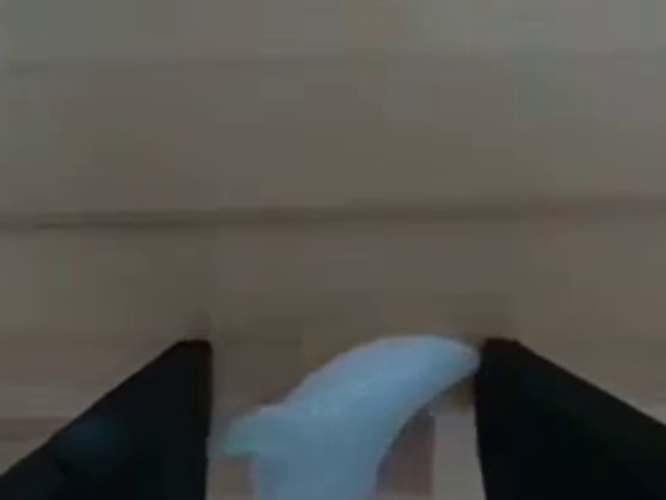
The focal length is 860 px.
Q1. Compute the depth of the white ghost trinket at pixel (x=346, y=419) in camera coordinates. Answer in a sentence.
A1. It's roughly 11.0 cm from the lens.

Q2. Depth-wise, which is further back, pixel (x=30, y=464) or pixel (x=598, y=69)? Answer in a sentence.
A2. Pixel (x=598, y=69) is further.

Q3. I'd like the distance from the camera to pixel (x=654, y=230). Tell me briefly.
A3. Approximately 10.9 cm.

Q4. What depth does the camera see pixel (x=180, y=259) at? Tell me briefly.
A4. About 10.6 cm from the camera.

Q5. So is pixel (x=114, y=380) further from the camera than 20 cm, would you say?
A5. No

